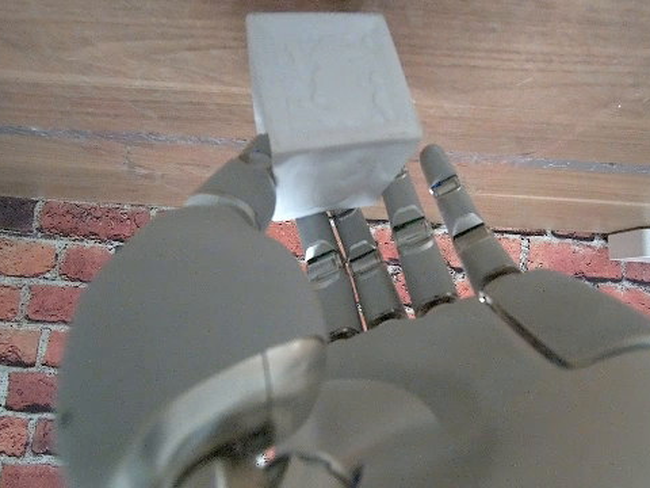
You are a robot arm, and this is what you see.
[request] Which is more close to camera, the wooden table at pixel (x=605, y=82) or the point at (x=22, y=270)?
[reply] the wooden table at pixel (x=605, y=82)
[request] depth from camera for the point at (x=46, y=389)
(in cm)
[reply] 54.7 centimeters
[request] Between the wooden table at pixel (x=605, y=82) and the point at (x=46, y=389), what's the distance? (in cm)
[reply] 79.6 centimeters
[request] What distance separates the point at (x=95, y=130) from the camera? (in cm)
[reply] 29.6 centimeters
